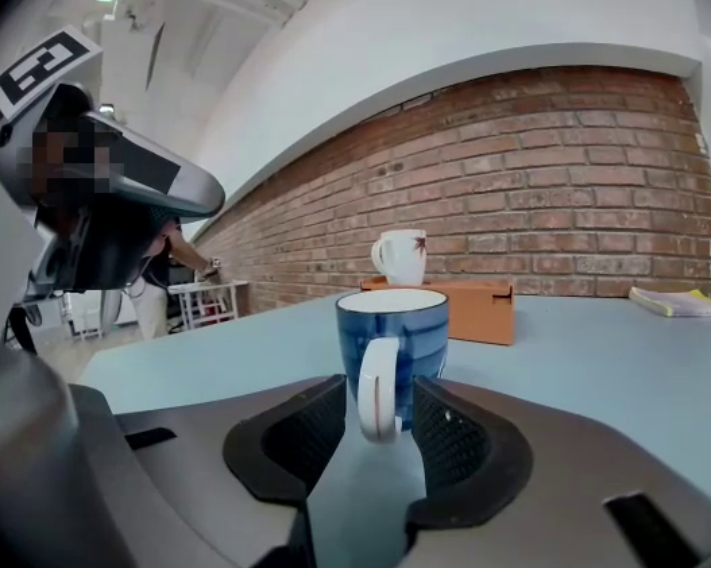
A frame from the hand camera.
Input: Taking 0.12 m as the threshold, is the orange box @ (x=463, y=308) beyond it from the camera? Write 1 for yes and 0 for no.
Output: 1
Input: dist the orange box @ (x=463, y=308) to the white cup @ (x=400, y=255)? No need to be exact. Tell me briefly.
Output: About 0.12 m apart.
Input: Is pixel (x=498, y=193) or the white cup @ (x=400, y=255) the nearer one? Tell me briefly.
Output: The white cup @ (x=400, y=255) is closest.
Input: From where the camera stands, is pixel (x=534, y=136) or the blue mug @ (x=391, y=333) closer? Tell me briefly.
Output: Looks like the blue mug @ (x=391, y=333).
